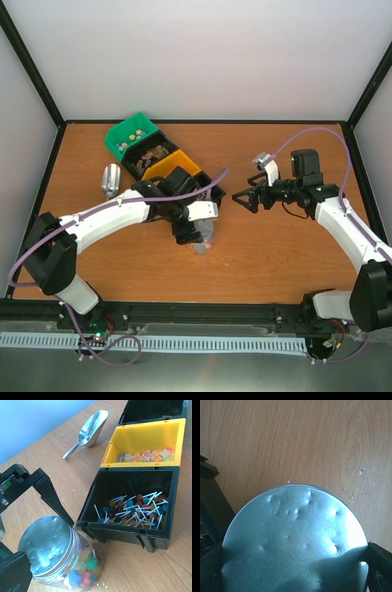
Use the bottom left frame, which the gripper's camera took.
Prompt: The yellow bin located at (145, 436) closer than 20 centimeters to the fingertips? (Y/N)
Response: N

